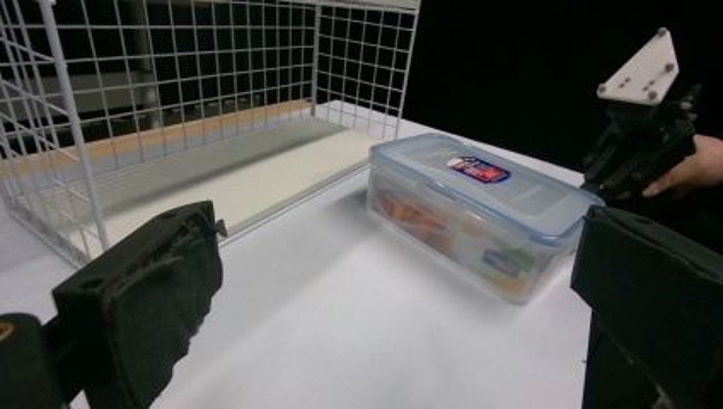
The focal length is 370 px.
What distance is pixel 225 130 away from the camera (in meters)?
0.50

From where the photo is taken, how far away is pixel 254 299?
0.856ft

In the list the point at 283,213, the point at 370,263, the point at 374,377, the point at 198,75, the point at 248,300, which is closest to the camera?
the point at 374,377

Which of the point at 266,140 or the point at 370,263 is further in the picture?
the point at 266,140

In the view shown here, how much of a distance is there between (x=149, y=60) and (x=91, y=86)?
0.223ft

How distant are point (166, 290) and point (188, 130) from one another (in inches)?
18.45

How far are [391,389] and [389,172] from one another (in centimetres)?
18.8

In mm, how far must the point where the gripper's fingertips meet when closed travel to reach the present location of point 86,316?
78

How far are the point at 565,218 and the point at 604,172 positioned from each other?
0.13 metres

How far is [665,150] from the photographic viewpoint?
332 millimetres

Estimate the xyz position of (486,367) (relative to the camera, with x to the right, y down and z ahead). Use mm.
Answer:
(80, 103, 234)

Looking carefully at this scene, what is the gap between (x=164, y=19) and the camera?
0.43 meters

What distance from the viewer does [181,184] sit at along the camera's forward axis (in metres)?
0.36

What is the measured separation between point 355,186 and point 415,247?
127 millimetres

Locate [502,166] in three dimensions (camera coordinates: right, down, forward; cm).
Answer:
(13.8, -3.8, 36.2)

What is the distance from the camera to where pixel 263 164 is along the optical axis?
0.42 meters

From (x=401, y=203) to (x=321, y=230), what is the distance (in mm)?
79

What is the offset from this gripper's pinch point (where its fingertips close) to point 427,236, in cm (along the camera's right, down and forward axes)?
(4.9, 2.1, 22.0)

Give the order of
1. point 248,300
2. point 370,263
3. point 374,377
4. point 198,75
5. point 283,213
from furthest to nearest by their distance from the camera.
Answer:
point 198,75 → point 283,213 → point 370,263 → point 248,300 → point 374,377

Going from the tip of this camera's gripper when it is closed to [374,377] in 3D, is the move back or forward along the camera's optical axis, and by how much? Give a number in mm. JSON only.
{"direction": "forward", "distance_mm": 104}

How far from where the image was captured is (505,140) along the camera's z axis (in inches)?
27.68

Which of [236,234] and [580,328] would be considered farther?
[236,234]

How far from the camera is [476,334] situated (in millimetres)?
257

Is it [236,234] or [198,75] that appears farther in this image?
[198,75]

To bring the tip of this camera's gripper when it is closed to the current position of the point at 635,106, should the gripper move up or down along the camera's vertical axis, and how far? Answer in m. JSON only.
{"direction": "up", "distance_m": 0.097}

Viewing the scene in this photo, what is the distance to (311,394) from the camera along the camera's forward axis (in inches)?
8.02

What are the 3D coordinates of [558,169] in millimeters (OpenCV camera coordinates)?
(307, -55, 574)
